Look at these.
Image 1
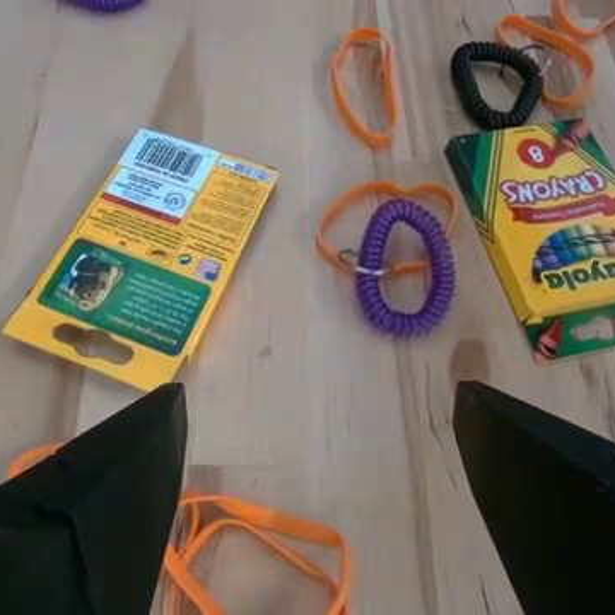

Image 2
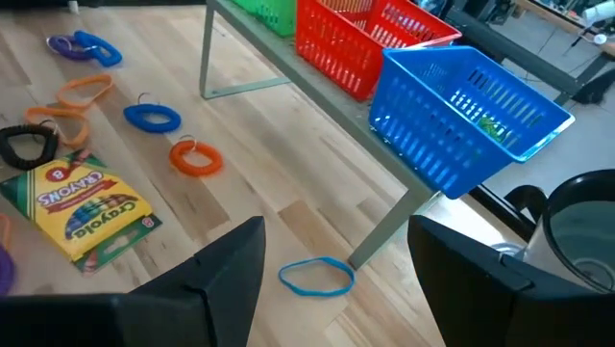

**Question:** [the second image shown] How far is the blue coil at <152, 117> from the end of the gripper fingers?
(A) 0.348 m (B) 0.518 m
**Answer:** A

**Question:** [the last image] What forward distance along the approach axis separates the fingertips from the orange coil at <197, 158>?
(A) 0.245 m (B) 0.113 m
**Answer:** A

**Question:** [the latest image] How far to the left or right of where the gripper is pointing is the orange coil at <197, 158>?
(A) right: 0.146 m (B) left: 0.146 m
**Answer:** B

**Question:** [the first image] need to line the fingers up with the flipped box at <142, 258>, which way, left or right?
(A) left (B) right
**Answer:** A

